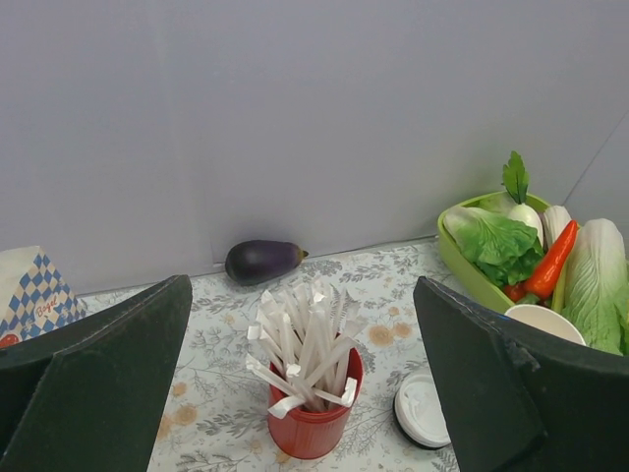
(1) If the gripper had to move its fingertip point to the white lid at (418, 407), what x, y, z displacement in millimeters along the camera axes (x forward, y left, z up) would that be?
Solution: [362, -150, -206]
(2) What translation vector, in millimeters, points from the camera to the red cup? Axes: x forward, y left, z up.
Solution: [430, 0, -219]
